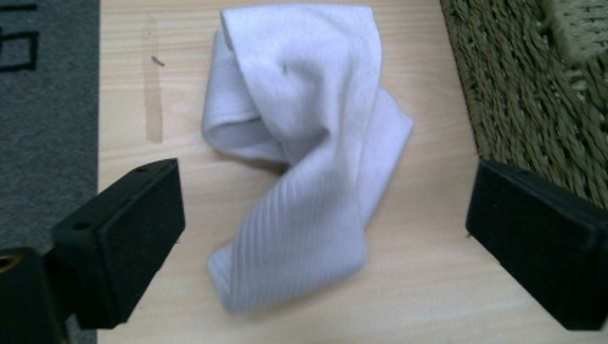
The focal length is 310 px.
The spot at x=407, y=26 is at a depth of 21.7 cm.
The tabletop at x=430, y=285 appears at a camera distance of 17.9 cm.
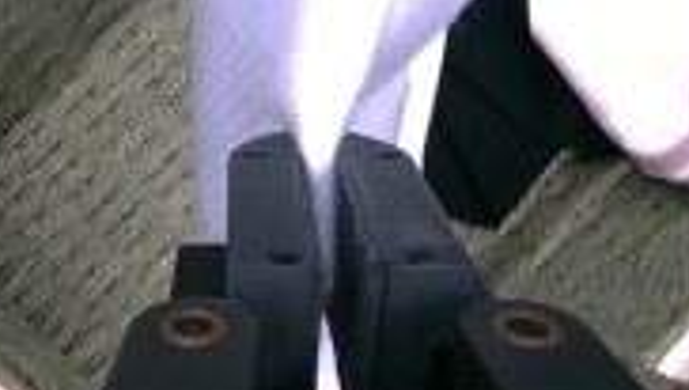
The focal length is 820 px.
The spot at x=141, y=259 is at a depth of 31.8 cm.
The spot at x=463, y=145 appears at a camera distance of 31.9 cm.
